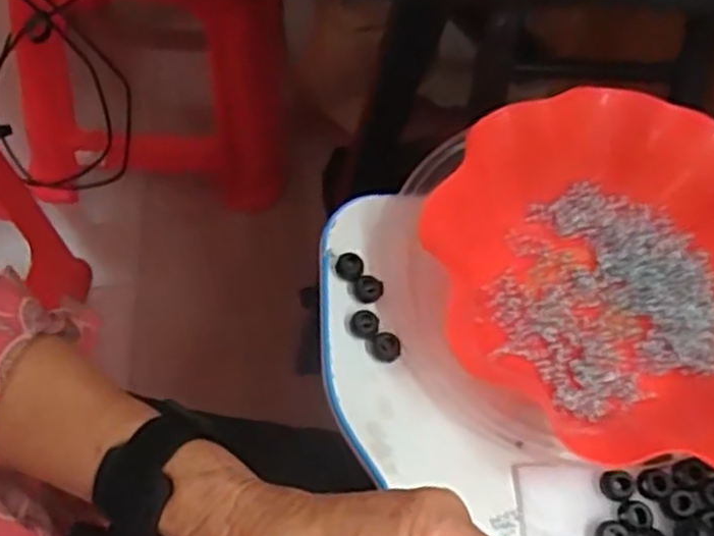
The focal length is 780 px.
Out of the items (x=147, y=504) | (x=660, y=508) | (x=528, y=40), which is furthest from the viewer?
(x=528, y=40)

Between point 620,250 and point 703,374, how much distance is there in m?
0.088

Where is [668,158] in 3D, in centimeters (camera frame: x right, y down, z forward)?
(19.2, -6.8, 52.4)

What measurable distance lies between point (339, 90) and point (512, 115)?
0.756m

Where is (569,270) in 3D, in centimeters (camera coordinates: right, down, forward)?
(13.3, 0.2, 52.0)

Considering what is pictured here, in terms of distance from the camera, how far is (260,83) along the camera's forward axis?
1.199 metres

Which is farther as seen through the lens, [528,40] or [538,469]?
[528,40]

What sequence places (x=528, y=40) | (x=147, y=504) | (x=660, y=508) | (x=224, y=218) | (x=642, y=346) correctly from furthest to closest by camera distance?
(x=224, y=218), (x=528, y=40), (x=642, y=346), (x=660, y=508), (x=147, y=504)

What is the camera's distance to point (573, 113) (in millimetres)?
512

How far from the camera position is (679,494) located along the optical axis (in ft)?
1.486

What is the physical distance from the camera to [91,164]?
109.6 centimetres

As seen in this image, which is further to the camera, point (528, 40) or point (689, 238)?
point (528, 40)

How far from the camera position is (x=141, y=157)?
1.170 meters

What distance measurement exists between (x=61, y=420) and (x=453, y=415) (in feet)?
0.776

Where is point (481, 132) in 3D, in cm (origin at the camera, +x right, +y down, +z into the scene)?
(7.3, -8.0, 48.6)

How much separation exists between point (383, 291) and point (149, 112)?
0.933m

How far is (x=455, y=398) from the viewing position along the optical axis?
0.474 metres

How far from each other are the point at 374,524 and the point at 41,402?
0.513 ft

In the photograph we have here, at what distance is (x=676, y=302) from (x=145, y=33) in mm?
1164

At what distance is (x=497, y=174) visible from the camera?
0.505 metres

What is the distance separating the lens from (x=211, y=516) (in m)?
0.293

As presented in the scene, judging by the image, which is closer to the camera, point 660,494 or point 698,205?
point 660,494

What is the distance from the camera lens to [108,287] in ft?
3.970
